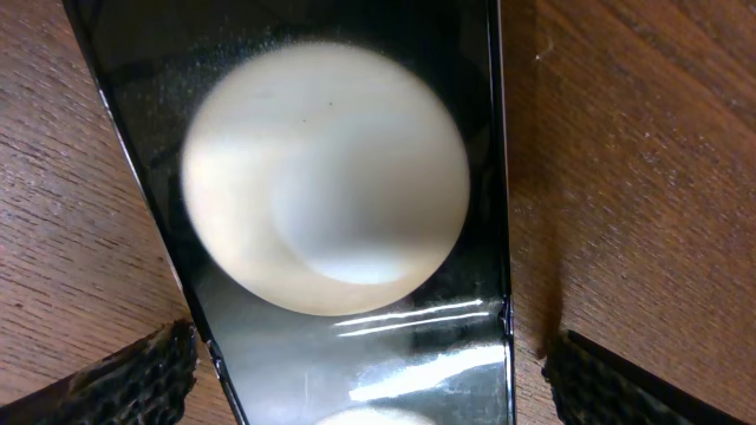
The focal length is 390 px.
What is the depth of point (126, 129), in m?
0.070
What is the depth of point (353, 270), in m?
0.081
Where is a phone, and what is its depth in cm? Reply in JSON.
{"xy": [421, 364], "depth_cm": 9.2}
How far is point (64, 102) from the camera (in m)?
0.075
